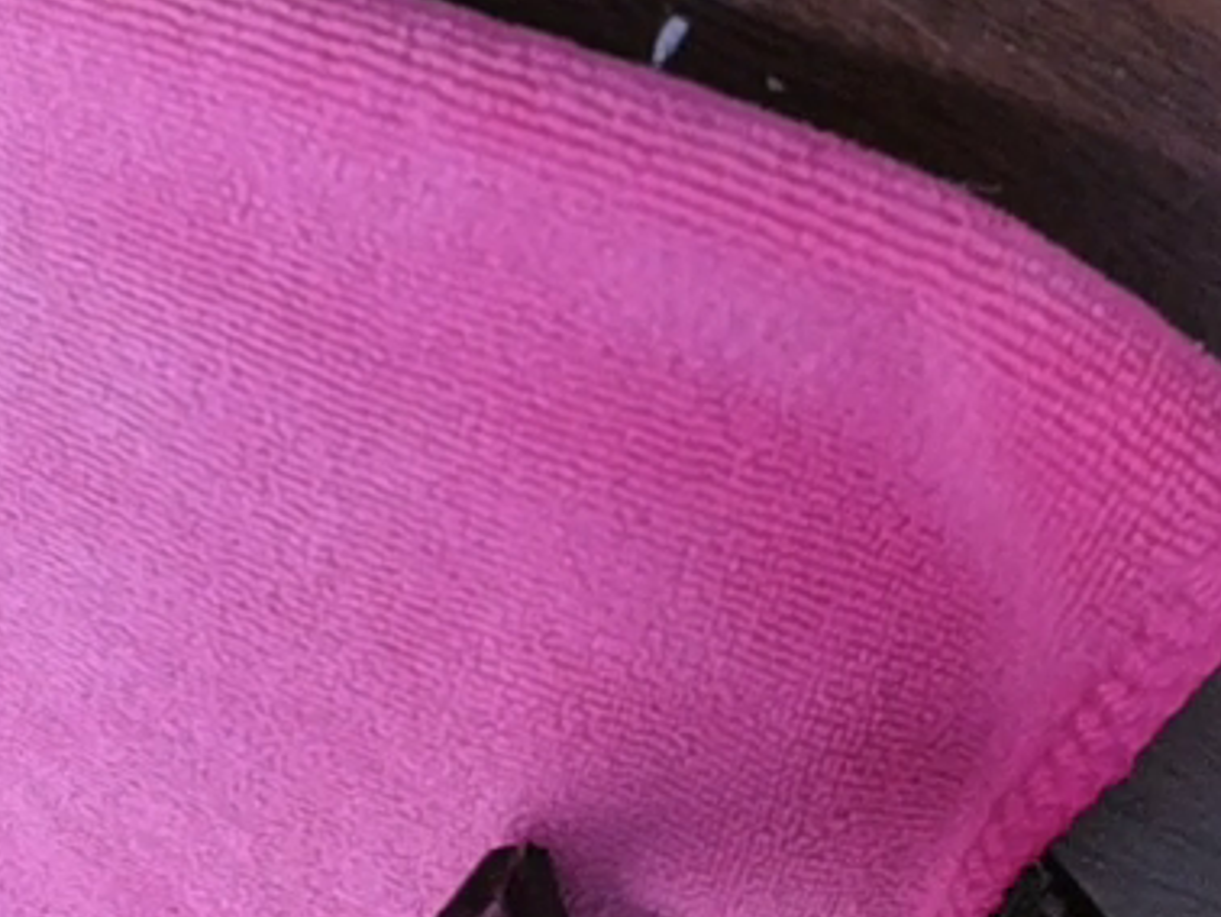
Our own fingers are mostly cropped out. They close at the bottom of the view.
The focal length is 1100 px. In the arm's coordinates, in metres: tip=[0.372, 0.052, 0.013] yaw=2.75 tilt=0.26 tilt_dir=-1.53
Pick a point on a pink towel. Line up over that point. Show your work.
Pink towel: at (318, 434)
Where the gripper would land: (763, 899)
Error right in the picture: about -0.034 m
Error up in the picture: about 0.046 m
Picture right, in the arm's axes = (cos(yaw), sin(yaw)) = (cos(2.75), sin(2.75)) = (-0.924, 0.382)
Picture up, in the arm's axes = (-sin(yaw), cos(yaw)) = (-0.382, -0.924)
Move = error right * picture right + error up * picture up = -0.034 * (-0.924, 0.382) + 0.046 * (-0.382, -0.924) = (0.014, -0.055) m
Goal = tip + move = (0.372, 0.052) + (0.014, -0.055) = (0.386, -0.003) m
Length of the move = sqrt(0.014^2 + (-0.055)^2) = 0.057 m
Already lined up (within 0.02 m)? 0.057 >= 0.02, so no
